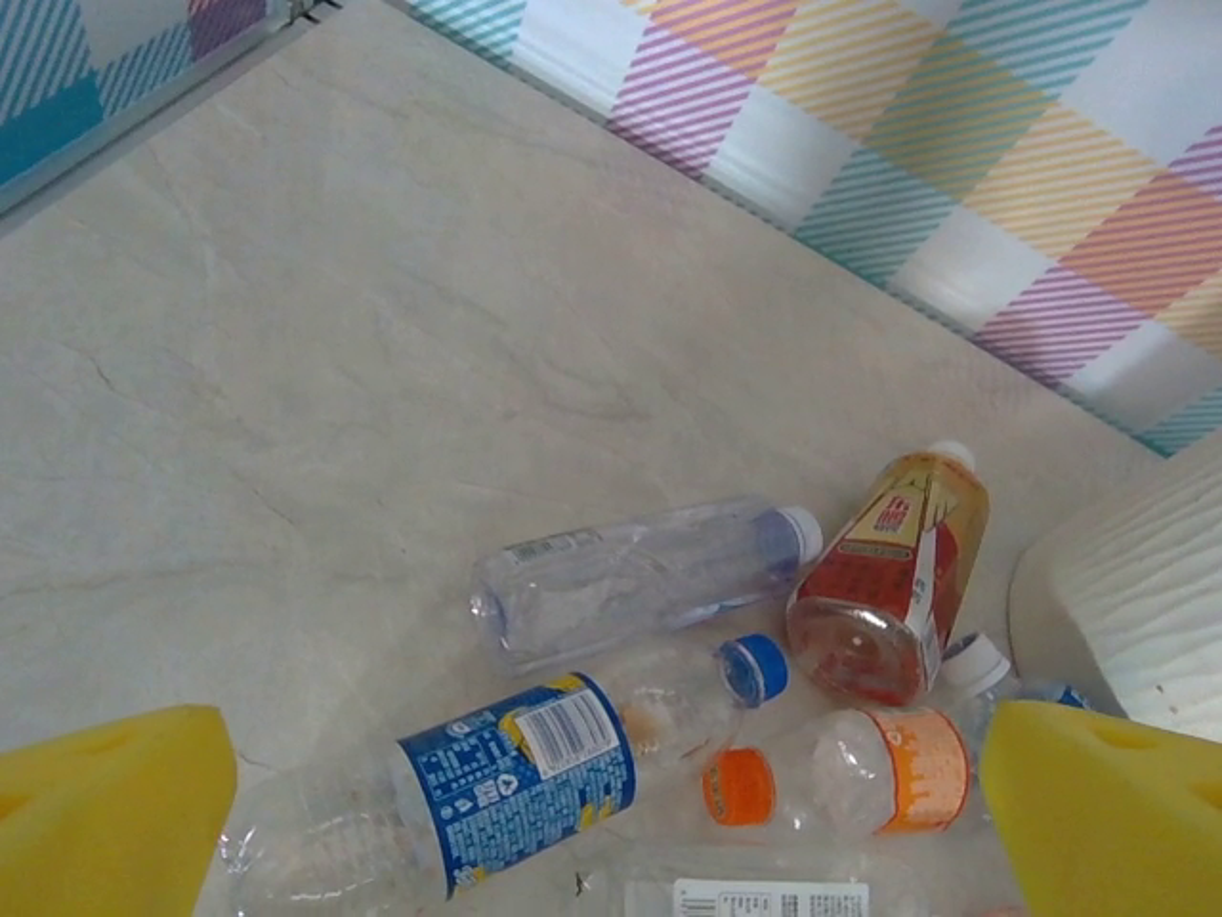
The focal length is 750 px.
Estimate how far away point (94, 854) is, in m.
0.070
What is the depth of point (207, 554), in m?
0.318
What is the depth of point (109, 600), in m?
0.297
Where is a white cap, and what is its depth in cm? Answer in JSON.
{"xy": [974, 663], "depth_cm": 38.1}
